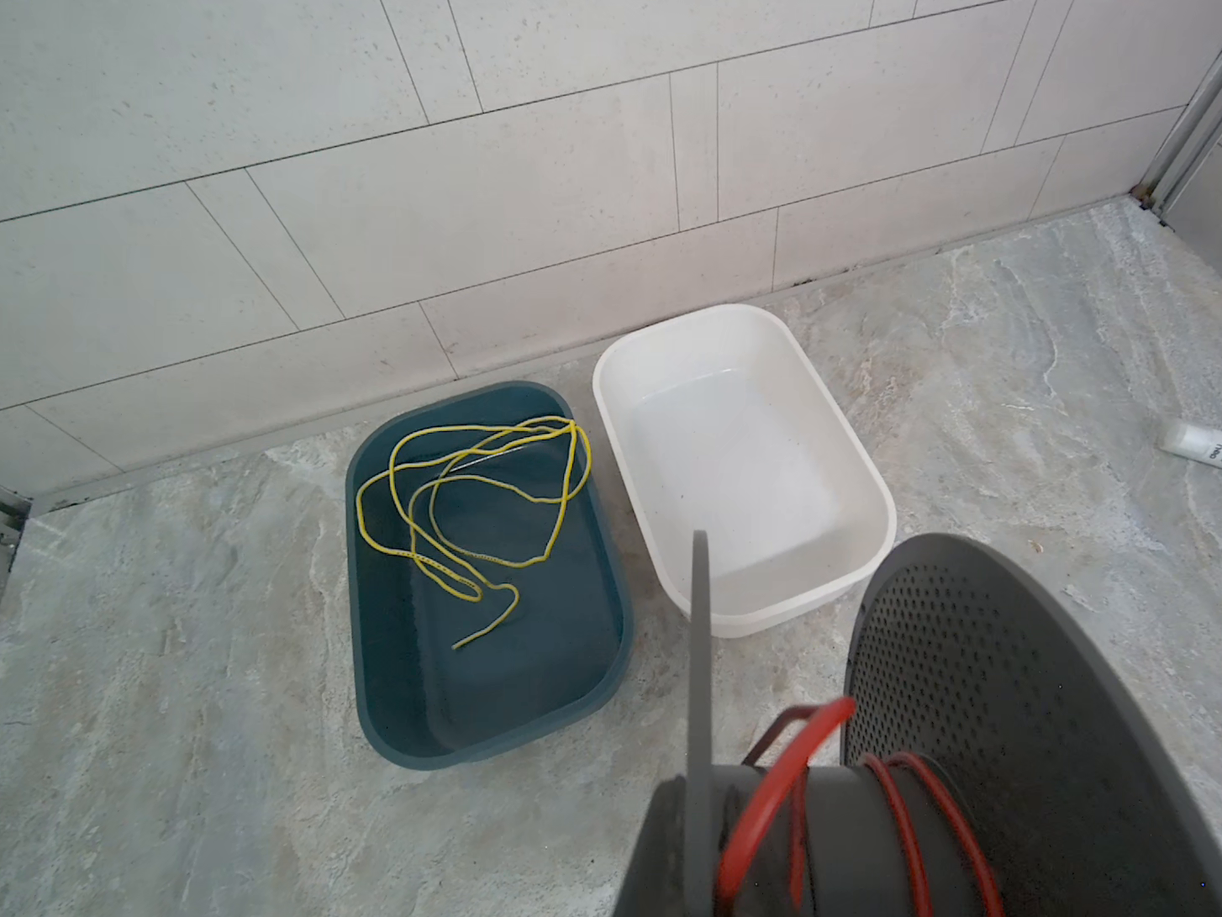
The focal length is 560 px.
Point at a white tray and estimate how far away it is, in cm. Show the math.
Location: (744, 461)
Edge pixels: (633, 504), (848, 425)
Size in the image = √((848 − 633)² + (504 − 425)²) = 229 px
Real size ≈ 17.5 cm
Distance from the camera = focal length × real size / size in the image = 560 × 17.5 / 229 = 42.8 cm
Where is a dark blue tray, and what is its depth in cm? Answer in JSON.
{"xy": [452, 707], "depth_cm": 37.7}
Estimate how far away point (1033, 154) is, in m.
0.570
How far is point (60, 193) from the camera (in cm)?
35.0
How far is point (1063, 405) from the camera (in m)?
0.486
